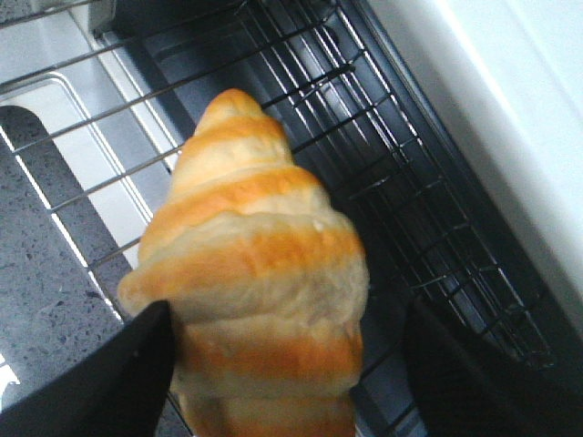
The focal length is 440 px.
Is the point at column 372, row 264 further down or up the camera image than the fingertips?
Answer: Up
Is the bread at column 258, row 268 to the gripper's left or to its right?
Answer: Left
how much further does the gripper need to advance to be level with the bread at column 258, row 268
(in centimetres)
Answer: 0.8 centimeters
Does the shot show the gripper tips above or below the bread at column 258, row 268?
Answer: Below
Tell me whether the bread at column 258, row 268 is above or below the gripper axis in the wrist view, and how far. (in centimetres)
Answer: Up: 1.4 centimeters
